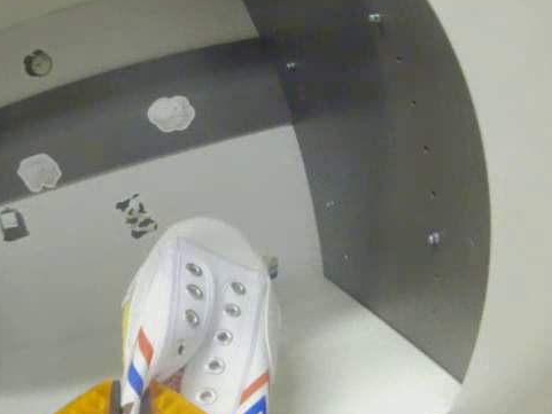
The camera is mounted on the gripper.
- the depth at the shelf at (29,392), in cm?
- 21.4 cm
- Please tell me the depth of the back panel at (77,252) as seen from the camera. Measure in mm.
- 295 mm
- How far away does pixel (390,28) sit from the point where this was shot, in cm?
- 19.6 cm
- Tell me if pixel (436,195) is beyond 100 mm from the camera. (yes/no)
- Yes
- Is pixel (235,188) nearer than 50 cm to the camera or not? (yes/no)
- Yes
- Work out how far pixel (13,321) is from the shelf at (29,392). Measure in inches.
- 4.1 in
